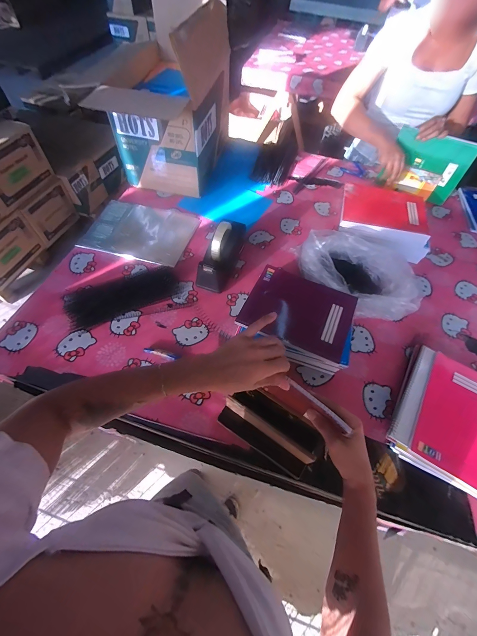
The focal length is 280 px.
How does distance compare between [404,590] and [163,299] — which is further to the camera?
[404,590]

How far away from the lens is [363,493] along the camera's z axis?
38.4 centimetres

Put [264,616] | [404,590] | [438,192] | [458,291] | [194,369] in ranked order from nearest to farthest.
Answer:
[264,616] < [194,369] < [458,291] < [438,192] < [404,590]

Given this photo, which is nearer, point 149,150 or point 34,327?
point 34,327

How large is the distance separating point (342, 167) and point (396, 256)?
63.2 cm

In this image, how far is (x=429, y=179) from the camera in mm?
995

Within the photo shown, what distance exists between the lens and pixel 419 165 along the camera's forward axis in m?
0.986

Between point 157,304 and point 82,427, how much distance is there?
40.5 centimetres

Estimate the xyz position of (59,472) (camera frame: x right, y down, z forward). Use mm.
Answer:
(-838, 720, 1287)

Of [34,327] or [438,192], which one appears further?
[438,192]

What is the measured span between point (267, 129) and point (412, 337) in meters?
2.316

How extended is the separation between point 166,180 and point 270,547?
5.106ft

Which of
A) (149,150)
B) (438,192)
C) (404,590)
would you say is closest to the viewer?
(149,150)

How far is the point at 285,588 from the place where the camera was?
1121mm

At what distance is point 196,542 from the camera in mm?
281

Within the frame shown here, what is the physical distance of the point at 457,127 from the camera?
1080 mm

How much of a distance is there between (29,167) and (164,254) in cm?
153.2

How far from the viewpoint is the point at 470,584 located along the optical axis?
1177mm

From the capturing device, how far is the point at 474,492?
0.509 metres

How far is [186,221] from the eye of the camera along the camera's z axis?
93.9 centimetres

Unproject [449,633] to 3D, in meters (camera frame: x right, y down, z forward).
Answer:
(0.845, 1.266, 1.105)

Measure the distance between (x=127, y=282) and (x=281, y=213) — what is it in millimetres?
591

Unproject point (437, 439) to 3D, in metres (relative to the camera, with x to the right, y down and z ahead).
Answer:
(0.401, 0.245, 0.554)
